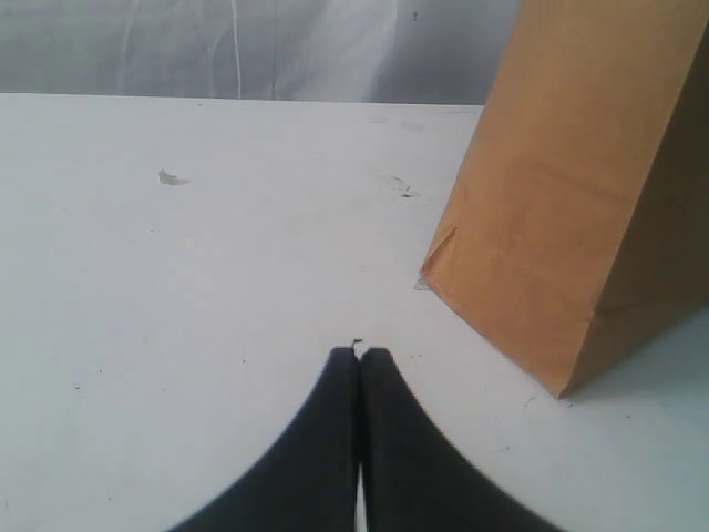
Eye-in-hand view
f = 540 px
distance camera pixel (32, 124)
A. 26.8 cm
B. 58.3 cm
B. 58.3 cm
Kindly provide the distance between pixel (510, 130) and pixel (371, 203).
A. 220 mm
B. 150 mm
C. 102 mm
A. 220 mm
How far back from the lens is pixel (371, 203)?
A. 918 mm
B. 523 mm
B. 523 mm
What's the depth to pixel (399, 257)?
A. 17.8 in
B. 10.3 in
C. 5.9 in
A. 17.8 in
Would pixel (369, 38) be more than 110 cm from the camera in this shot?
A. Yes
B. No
B. No
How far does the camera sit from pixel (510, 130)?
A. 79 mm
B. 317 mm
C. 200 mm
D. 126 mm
B. 317 mm
